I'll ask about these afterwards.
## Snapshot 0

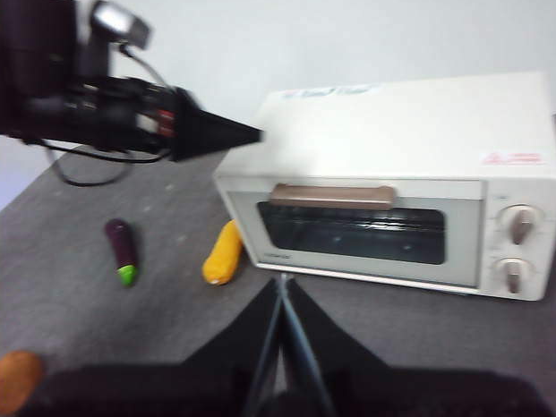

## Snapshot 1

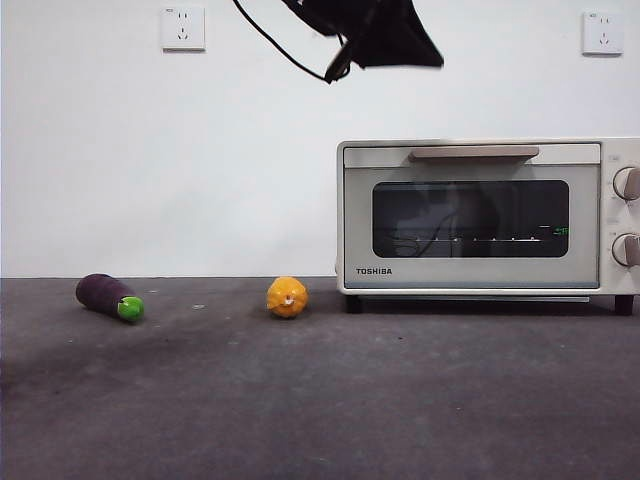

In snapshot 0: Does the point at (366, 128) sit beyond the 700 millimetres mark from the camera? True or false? False
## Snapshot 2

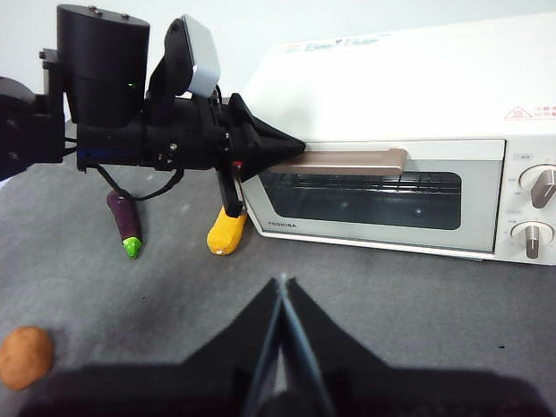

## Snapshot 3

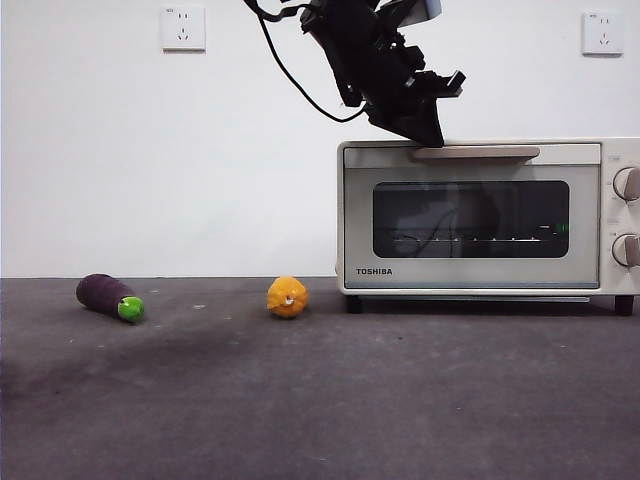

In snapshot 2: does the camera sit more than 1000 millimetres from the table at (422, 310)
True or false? False
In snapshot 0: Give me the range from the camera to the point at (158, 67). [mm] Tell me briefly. Roughly 869 millimetres.
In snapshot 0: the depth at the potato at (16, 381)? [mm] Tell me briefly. Maybe 512 millimetres.
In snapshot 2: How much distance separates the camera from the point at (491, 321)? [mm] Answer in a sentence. It's about 427 millimetres away.
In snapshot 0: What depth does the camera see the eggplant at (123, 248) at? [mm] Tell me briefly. 699 millimetres, roughly.
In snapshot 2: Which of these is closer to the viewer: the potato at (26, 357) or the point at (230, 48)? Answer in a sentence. The potato at (26, 357) is the nearer one.
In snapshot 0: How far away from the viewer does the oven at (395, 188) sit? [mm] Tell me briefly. Maybe 405 millimetres.
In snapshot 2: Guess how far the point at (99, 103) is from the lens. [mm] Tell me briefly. Roughly 307 millimetres from the viewpoint.
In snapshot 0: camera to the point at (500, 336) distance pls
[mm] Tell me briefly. Depth: 455 millimetres.
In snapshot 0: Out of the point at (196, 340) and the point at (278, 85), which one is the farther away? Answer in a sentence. The point at (278, 85) is the farther one.
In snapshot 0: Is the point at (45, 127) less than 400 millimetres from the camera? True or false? True
